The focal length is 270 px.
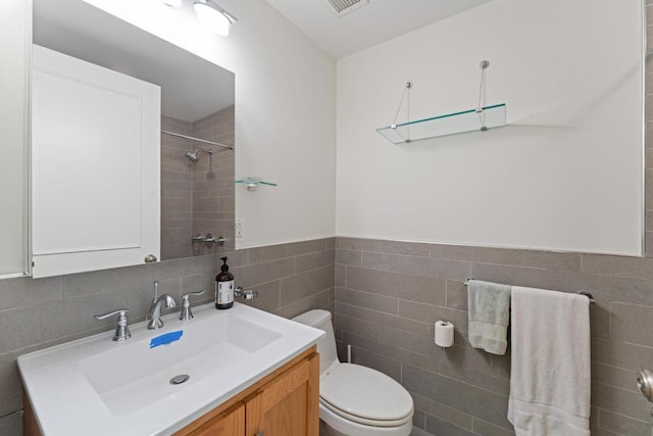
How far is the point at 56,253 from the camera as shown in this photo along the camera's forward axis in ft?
2.73

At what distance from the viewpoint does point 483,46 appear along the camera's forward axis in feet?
4.87

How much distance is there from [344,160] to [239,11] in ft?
3.52

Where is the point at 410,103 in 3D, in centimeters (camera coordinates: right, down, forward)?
(54, -74, 171)

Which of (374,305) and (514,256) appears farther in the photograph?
(374,305)

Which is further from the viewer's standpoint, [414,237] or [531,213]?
[414,237]

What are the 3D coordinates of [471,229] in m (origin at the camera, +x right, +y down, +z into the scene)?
(0.83, 0.06, 1.52)

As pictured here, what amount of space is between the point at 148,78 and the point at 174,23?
0.89 ft

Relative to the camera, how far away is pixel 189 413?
0.60m

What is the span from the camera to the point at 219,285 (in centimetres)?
120

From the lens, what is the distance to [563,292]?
4.15 feet

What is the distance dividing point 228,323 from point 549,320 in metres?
1.48

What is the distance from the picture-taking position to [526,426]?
128cm

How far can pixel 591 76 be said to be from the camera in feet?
4.06

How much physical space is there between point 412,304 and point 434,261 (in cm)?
31

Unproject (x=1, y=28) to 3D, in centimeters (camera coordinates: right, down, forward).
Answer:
(-95, -56, 78)

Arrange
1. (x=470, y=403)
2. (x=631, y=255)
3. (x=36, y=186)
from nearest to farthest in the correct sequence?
(x=36, y=186)
(x=631, y=255)
(x=470, y=403)

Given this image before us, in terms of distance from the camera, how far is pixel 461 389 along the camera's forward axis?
153 centimetres

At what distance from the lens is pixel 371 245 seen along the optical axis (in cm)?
186

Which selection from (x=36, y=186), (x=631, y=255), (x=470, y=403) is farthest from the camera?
(x=470, y=403)

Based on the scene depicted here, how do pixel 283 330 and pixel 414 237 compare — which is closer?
pixel 283 330

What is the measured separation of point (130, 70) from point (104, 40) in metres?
0.10

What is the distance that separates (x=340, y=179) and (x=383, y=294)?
89 centimetres
